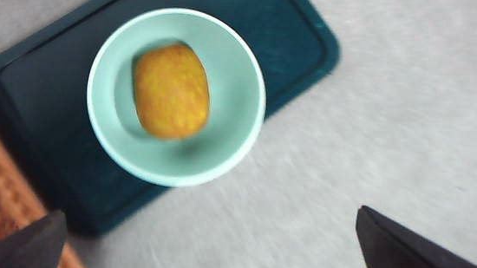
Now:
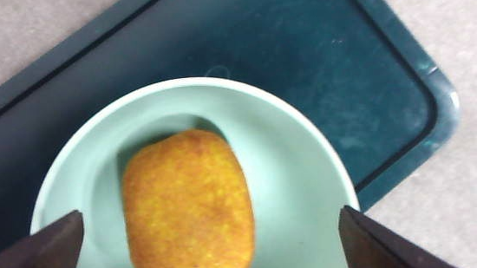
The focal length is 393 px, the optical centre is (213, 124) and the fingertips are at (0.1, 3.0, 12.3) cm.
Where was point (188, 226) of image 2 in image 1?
[171, 91]
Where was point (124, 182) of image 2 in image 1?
[136, 69]
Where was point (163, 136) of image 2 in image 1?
[158, 50]
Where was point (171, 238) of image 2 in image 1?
[161, 96]
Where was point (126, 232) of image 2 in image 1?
[134, 102]
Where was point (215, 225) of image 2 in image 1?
[187, 93]
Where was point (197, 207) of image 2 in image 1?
[177, 81]
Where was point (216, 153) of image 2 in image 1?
[189, 56]
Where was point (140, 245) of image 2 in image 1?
[143, 100]
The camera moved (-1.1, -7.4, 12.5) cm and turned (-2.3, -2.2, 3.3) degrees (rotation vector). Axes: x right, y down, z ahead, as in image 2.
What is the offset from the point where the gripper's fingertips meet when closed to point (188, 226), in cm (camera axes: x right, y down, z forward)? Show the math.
Match in image 1: (171, 91)
Lens distortion: small
Corrected for the turn = (171, 91) rotated by (2.3, 2.2, -3.3) degrees = (184, 77)
Disparity in y = 77 - 226 = -149 px
Pixels from centre = 77 - 124 = -47 px
Depth = (focal length * move down - pixels from centre * move ahead) / disparity = (393 * (-7.4) - (-47) * 12.5) / (-149) = (-2908.2 - (-587.5)) / (-149) = -2320.7 / (-149) = 15.6 cm
Right of the camera = (x - centre x) * depth / focal length = (188 - 213) * 15.6 / 393 = -1.0 cm
Down from the camera = (y - centre y) * depth / focal length = (226 - 124) * 15.6 / 393 = 4.0 cm
From the fingertips = (right, down, depth) - fingertips = (-1.0, 4.0, 15.6) - (0.1, 3.0, 12.3) = (-1.1, 1.0, 3.3) cm
Is that point where the fingertips would close? no
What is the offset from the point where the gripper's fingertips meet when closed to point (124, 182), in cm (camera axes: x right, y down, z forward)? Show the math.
Match in image 1: (136, 69)
Lens distortion: small
Corrected for the turn = (136, 69) rotated by (2.3, 2.2, -3.3) degrees = (148, 57)
Disparity in y = 57 - 182 = -125 px
Pixels from centre = 57 - 124 = -67 px
Depth = (focal length * move down - pixels from centre * move ahead) / disparity = (393 * (-7.4) - (-67) * 12.5) / (-125) = (-2908.2 - (-837.5)) / (-125) = -2070.7 / (-125) = 16.6 cm
Right of the camera = (x - centre x) * depth / focal length = (124 - 213) * 16.6 / 393 = -3.8 cm
Down from the camera = (y - centre y) * depth / focal length = (182 - 124) * 16.6 / 393 = 2.4 cm
From the fingertips = (right, down, depth) - fingertips = (-3.8, 2.4, 16.6) - (0.1, 3.0, 12.3) = (-3.9, -0.6, 4.3) cm
Is that point where the fingertips would close? no
